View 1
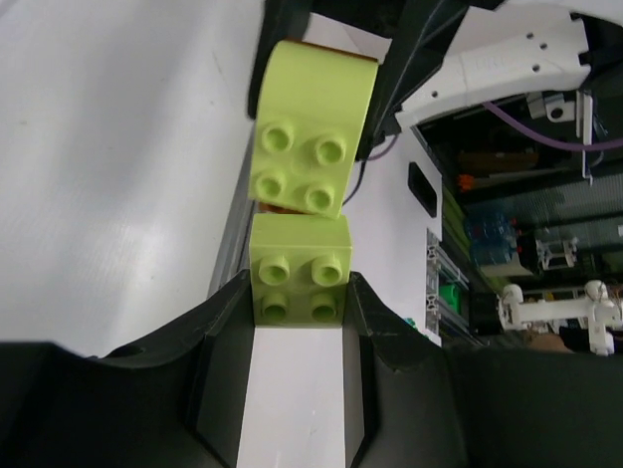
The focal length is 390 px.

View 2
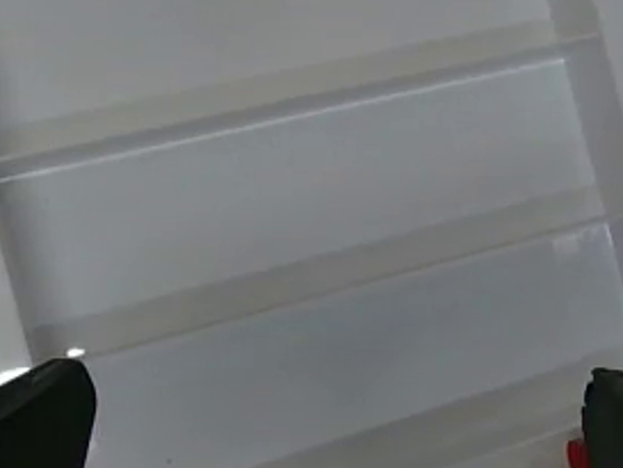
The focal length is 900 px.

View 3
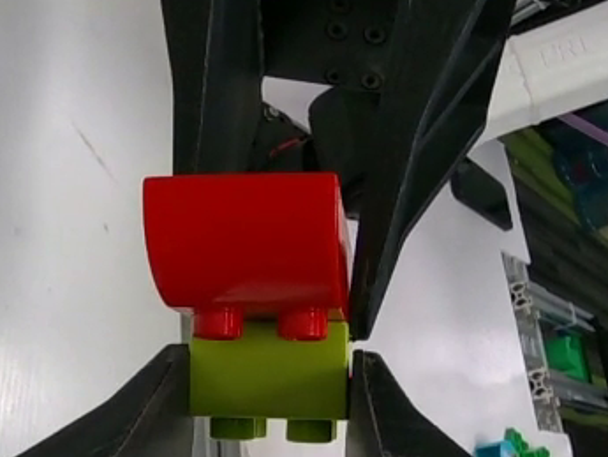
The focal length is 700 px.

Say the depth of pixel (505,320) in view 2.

15.7 in.

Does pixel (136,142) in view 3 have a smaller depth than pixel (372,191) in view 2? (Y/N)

N.

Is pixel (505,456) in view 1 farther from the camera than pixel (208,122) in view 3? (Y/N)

N.

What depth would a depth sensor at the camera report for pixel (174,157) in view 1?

15.0 in.

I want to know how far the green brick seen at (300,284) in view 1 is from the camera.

5.0 in.

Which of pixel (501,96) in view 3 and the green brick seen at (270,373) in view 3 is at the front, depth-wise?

The green brick seen at (270,373) in view 3.

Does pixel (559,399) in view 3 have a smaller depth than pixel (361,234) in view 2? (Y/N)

N.

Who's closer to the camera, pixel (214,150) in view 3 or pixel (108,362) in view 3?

Pixel (214,150) in view 3.

